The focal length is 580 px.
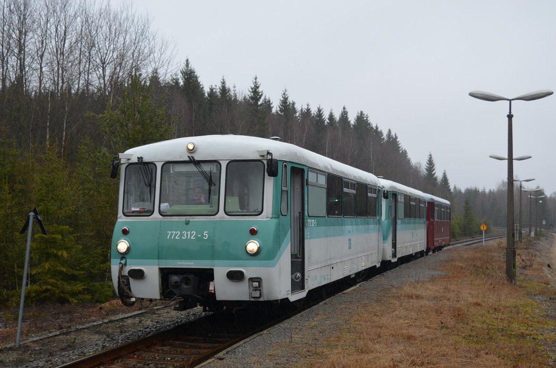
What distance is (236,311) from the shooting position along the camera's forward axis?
11.8m

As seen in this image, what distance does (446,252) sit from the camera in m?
34.4

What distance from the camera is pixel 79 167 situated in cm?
1691

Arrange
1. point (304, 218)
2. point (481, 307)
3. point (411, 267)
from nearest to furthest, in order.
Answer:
point (304, 218)
point (481, 307)
point (411, 267)

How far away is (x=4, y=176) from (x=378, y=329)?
1167 centimetres

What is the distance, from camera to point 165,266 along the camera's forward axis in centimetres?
918

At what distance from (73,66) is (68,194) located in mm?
26207

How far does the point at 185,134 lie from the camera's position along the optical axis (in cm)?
2357

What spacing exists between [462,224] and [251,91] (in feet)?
101

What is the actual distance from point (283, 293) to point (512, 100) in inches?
502

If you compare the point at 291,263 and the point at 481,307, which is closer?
the point at 291,263

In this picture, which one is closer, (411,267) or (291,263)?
(291,263)

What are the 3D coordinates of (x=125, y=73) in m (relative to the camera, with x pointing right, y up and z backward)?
(-9.80, 7.07, -37.30)

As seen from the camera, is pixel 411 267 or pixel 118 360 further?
pixel 411 267

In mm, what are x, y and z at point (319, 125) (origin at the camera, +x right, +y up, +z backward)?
(5536, 7813, -77622)

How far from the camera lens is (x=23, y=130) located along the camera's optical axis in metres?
31.3

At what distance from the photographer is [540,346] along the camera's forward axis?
9119 millimetres

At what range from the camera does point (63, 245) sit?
12.5 metres

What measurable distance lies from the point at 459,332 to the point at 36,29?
33.0 metres

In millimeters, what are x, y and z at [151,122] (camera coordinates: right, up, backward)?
(-3557, 1739, -16380)

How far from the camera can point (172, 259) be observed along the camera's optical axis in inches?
361

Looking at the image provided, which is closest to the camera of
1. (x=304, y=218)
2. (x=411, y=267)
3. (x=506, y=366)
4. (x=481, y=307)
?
(x=506, y=366)

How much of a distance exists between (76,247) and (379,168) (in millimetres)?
63901
